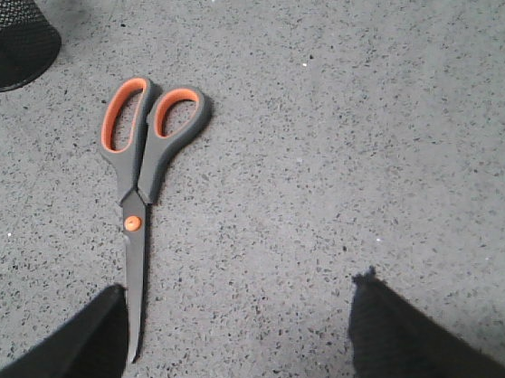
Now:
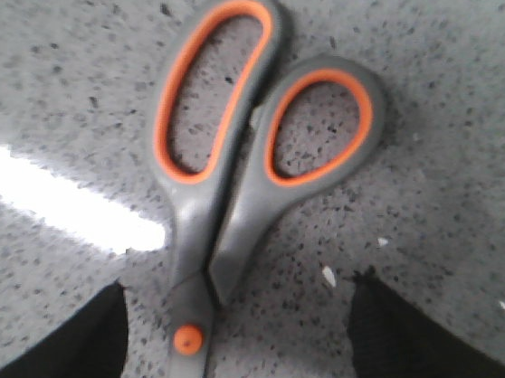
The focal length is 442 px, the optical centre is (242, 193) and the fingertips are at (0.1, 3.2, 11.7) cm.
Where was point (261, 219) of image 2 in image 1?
[158, 154]
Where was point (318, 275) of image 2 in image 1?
[199, 179]
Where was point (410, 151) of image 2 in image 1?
[229, 114]
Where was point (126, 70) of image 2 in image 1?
[89, 128]
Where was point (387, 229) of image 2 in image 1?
[228, 148]
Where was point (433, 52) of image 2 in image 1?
[227, 77]
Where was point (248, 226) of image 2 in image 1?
[153, 160]
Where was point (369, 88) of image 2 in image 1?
[199, 93]
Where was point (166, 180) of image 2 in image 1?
[110, 155]
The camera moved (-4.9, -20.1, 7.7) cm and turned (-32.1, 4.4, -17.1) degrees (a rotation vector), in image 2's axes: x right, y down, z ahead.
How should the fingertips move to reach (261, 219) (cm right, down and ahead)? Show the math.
Match in image 1: (158, 154)
Lens distortion: small
Without the rotation = (158, 154) rotated by (32.1, -4.4, 17.1) degrees = (158, -182)
Parallax in y = -182 − 219 = -401 px
Pixels from centre = -182 − 193 = -375 px
Depth = (focal length × move down − pixels from centre × move ahead) ÷ parallax = (442 × (-20.1) − (-375) × 7.7) ÷ (-401) = (-8884.2 − (-2887.5)) ÷ (-401) = -5996.7 ÷ (-401) = 15.0 cm
Right of the camera = (x − centre x) × depth ÷ focal length = (261 − 242) × 15.0 ÷ 442 = 0.6 cm
Down from the camera = (y − centre y) × depth ÷ focal length = (219 − 193) × 15.0 ÷ 442 = 0.9 cm
From the fingertips = (right, down, depth) − fingertips = (0.6, 0.9, 15.0) − (0.1, 3.2, 11.7) = (0.5, -2.3, 3.3) cm
Between the fingers? no
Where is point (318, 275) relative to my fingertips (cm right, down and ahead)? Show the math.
Match in image 1: (199, 179)
Lens distortion: small
Without the rotation = (199, 179) rotated by (32.1, -4.4, 17.1) degrees = (202, -124)
Parallax in y = -124 − 275 = -399 px
Pixels from centre = -124 − 193 = -317 px
Depth = (focal length × move down − pixels from centre × move ahead) ÷ parallax = (442 × (-20.1) − (-317) × 7.7) ÷ (-399) = (-8884.2 − (-2440.9)) ÷ (-399) = -6443.3 ÷ (-399) = 16.1 cm
Right of the camera = (x − centre x) × depth ÷ focal length = (318 − 242) × 16.1 ÷ 442 = 2.8 cm
Down from the camera = (y − centre y) × depth ÷ focal length = (275 − 193) × 16.1 ÷ 442 = 3.0 cm
From the fingertips = (right, down, depth) − fingertips = (2.8, 3.0, 16.1) − (0.1, 3.2, 11.7) = (2.7, -0.2, 4.4) cm
Between the fingers? no
